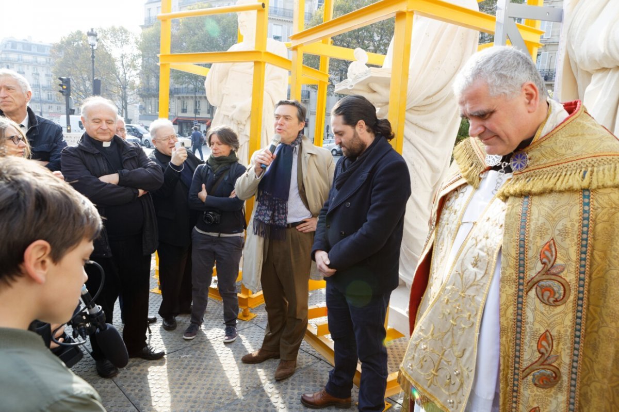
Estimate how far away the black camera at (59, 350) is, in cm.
166.2
